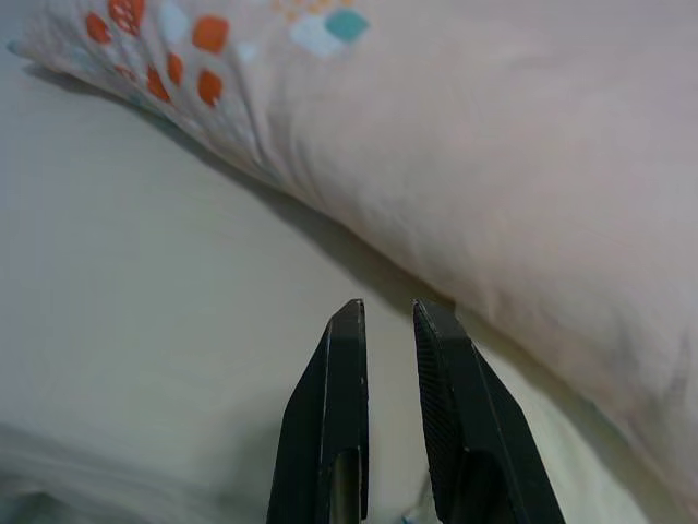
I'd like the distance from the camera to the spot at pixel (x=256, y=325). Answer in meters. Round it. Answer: 0.29m
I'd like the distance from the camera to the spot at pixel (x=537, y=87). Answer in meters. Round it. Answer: 0.22m
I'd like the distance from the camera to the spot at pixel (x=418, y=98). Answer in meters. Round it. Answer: 0.23m
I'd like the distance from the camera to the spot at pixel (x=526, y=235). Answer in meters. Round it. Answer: 0.20m
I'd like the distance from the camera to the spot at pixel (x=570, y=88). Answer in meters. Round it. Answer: 0.22m
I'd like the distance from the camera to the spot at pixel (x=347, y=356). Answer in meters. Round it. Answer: 0.08m
